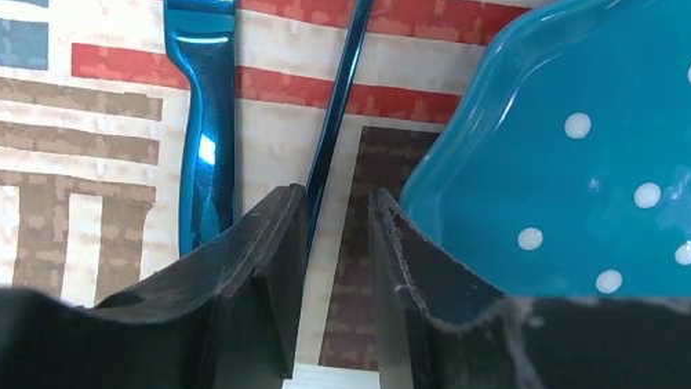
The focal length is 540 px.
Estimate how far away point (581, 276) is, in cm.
16.9
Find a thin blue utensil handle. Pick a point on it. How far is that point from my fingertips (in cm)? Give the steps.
Where the fingertips would meet: pixel (334, 195), depth ≈ 15.0 cm
Thin blue utensil handle: pixel (204, 58), depth ≈ 14.7 cm
Forward = object depth - fingertip depth = 14.7 - 15.0 = -0.3 cm
Right of the fingertips ≈ -3.5 cm
Down from the fingertips ≈ -3.7 cm
Total distance = sqrt(forward^2 + right^2 + down^2) = sqrt((-0.3)^2 + (-3.5)^2 + (-3.7)^2) = 5.1 cm
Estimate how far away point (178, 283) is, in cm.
8.1
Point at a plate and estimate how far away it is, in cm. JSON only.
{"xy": [607, 159], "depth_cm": 15.8}
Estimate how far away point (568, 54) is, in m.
0.148
